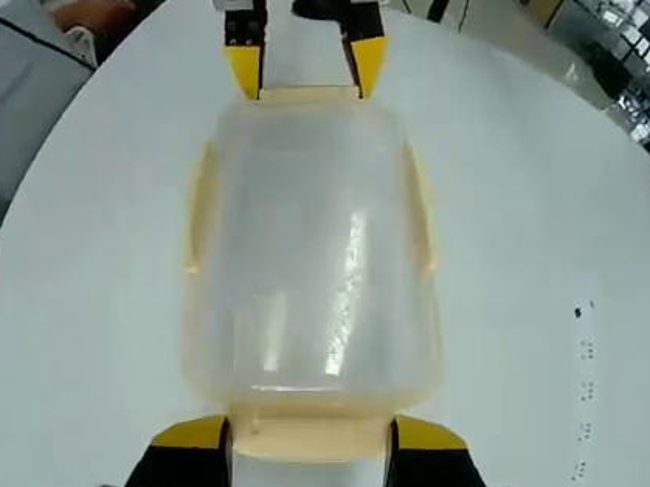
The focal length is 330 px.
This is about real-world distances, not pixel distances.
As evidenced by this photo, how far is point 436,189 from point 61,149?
37.6cm

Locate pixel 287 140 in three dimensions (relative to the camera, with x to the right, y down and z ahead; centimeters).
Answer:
(-2.5, -7.2, 21.9)

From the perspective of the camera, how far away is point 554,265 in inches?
11.07

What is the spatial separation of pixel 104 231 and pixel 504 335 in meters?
0.34

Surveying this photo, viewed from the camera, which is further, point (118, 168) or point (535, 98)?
point (535, 98)

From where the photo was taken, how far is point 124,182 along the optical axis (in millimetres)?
240

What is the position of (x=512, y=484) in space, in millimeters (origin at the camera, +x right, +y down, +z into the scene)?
(163, 197, 184)

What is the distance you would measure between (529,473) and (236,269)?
0.30 meters

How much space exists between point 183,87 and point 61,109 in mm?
167

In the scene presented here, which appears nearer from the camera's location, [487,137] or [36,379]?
[36,379]

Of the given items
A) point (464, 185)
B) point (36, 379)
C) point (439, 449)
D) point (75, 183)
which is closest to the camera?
point (439, 449)

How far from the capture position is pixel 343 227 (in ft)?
0.66

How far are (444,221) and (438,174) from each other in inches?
2.04

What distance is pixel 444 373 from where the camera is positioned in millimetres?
218

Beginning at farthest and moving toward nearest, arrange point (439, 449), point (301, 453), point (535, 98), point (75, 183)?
point (535, 98) → point (75, 183) → point (301, 453) → point (439, 449)

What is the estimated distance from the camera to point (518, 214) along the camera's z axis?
0.30 m

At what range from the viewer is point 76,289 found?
19.5cm

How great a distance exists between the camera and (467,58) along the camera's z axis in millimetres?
429

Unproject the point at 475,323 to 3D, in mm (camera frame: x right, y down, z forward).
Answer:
(122, 63, 239)

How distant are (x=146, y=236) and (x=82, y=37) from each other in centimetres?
72.2

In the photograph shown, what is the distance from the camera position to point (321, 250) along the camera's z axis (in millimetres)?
194

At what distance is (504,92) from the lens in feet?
1.33

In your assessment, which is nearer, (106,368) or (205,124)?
(106,368)
